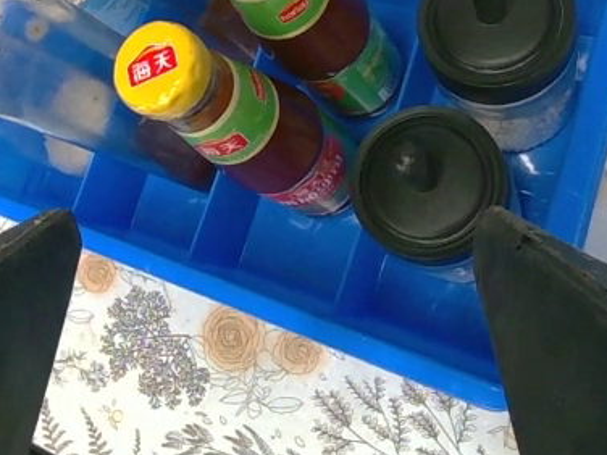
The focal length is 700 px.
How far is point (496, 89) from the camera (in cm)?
27.6
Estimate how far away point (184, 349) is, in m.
0.42
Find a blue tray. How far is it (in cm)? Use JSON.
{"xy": [291, 267], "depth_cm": 39.9}
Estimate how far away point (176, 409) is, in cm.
41.2
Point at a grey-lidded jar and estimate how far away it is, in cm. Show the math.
Location: (494, 12)
Endpoints: (423, 49), (573, 49)
Apparent span = 573 − 423 = 150 px
True span ≈ 5.7 cm
Depth = focal length × true span ÷ apparent span = 700 × 5.7 ÷ 150 = 26.6 cm
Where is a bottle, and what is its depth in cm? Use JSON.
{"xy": [301, 4], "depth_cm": 27.6}
